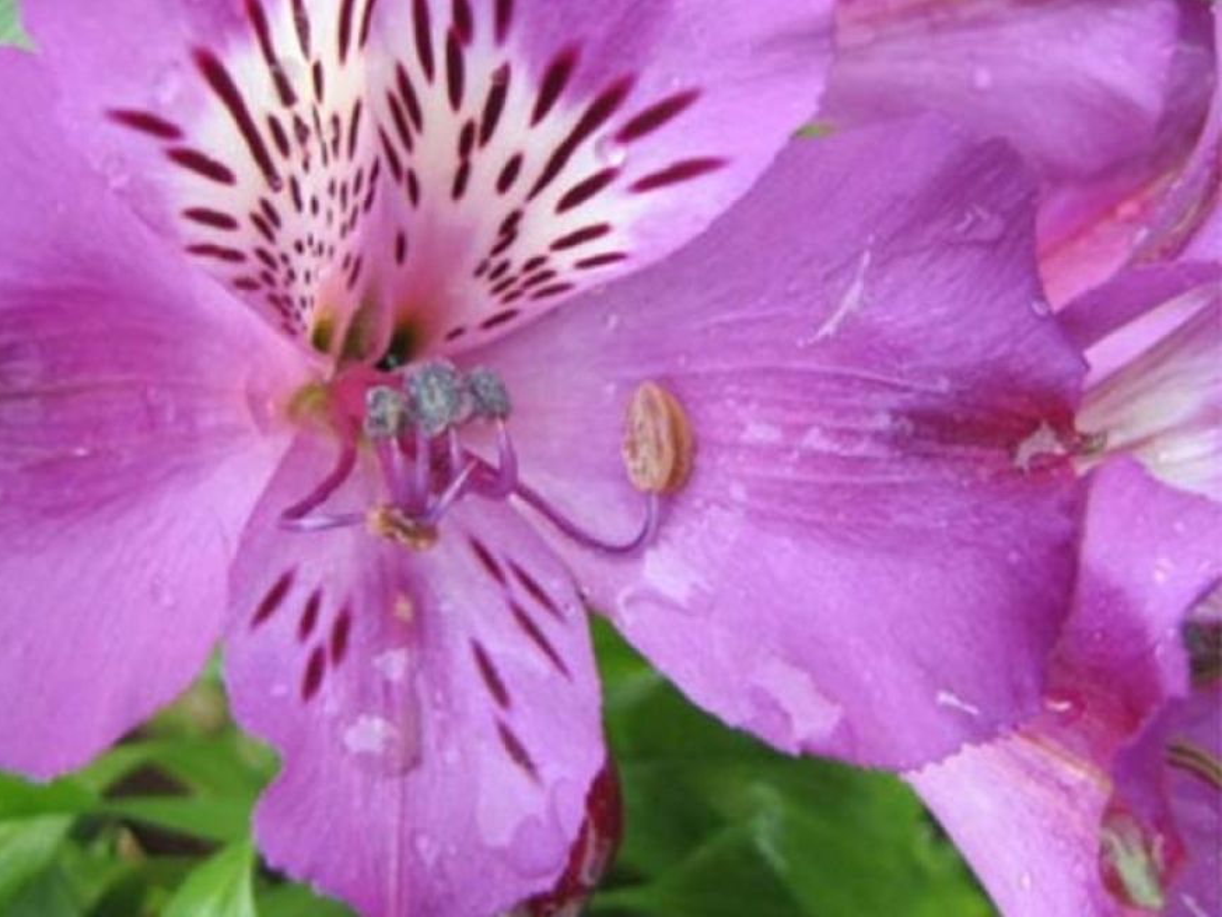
will need to grip the flower petal at 827,448, how wide is it
roughly 1.1in
